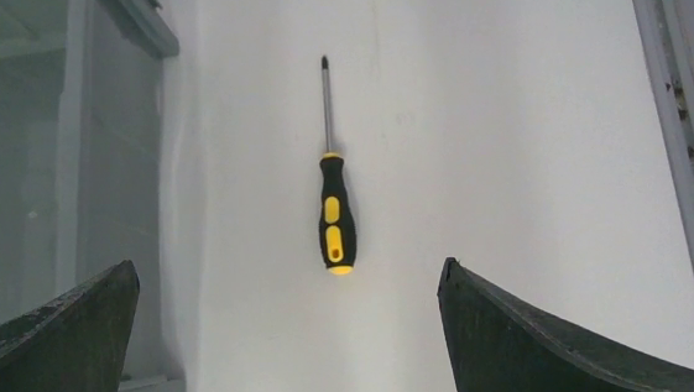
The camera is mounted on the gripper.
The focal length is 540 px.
Depth comparison of the spot at pixel (83,126) and the spot at pixel (580,97): the farther is the spot at pixel (580,97).
Comparing the spot at pixel (573,374) with the spot at pixel (600,176), the nearer to the camera is the spot at pixel (573,374).
Seen from the camera, the spot at pixel (24,231) lies further off than the spot at pixel (520,315) by about 37 centimeters.
